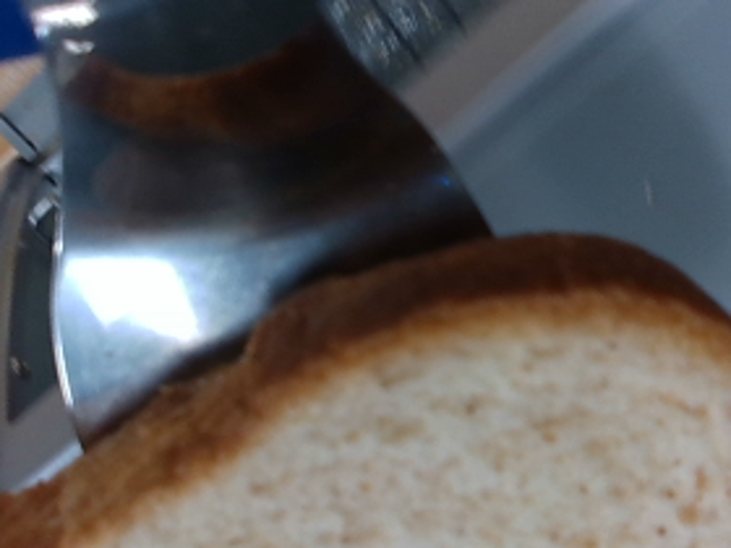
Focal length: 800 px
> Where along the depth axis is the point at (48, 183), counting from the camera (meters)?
Approx. 0.303 meters.
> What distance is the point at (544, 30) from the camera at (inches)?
Approx. 6.6 inches.
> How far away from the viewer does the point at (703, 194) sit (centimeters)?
Approx. 18.8 centimeters.
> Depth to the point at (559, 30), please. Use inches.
Approx. 6.6 inches.
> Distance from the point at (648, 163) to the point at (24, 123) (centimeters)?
Approx. 25.6 centimeters.
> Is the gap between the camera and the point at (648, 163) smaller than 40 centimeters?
Yes.
